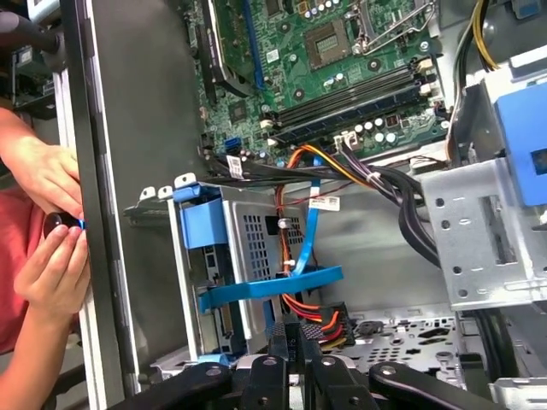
**Question:** the depth at the point at column 166, row 224?
**Answer:** around 12.1 inches

**Question:** Which is more close to camera, the point at column 338, row 337 or the point at column 461, row 283?
**Answer:** the point at column 461, row 283

**Question:** How much farther away does the point at column 359, row 71 sit than the point at column 501, row 323?
**Answer:** around 6.3 inches

**Question:** How far does the camera sit from the point at column 57, row 322?
**Answer:** around 20.0 inches

**Question:** depth from camera for the point at column 225, row 125
**Answer:** around 14.9 inches

